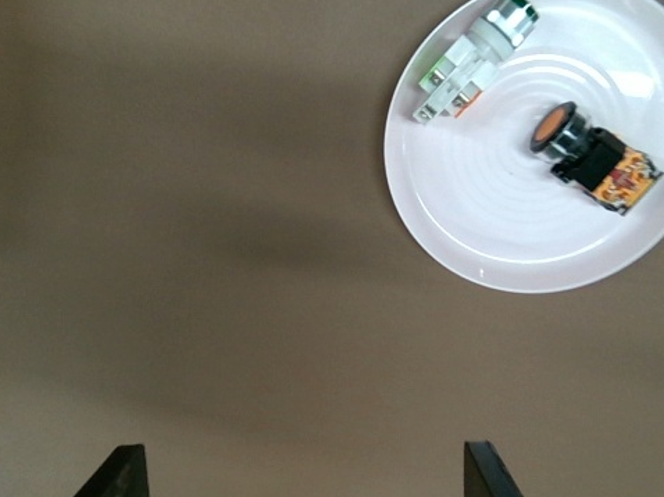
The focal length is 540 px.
gripper pushed 15 inches where it points... still short of the plate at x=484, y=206? -> nope
How much lateral travel brings the tool tip in line with the plate? Reply in plain English. -> Maybe 4.1 inches right.
wrist cam says up or down from the gripper's centerline for the plate? Reply in plain English. -> Move up in the image.
